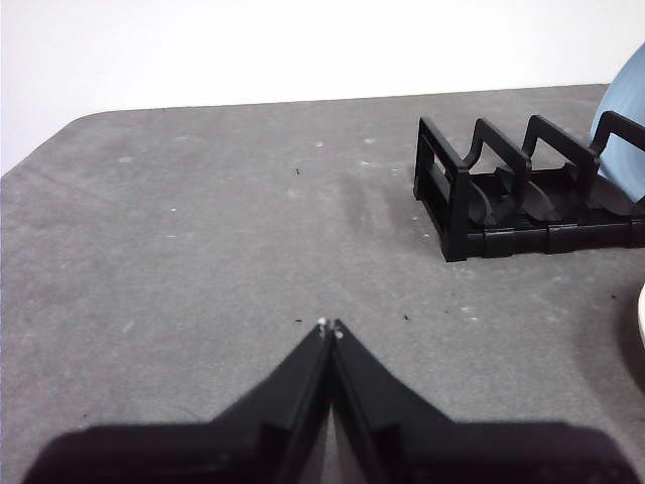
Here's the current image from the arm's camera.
1. Compute the norm of the vector from the surface at column 331, row 321 to the surface at column 601, row 287. Say it as you would aloud.
Twenty centimetres
2. What's the z-distance of the surface at column 601, row 287 from the camera? Say it as you would aloud.
Thirty-three centimetres
3. Depth of the surface at column 619, row 333 from the viewer? Say it as you would aloud.
Twenty-nine centimetres
4. How long would a straight line from the surface at column 232, row 316 to the surface at column 79, row 217 be? Say it as you would aloud.
Twenty-three centimetres
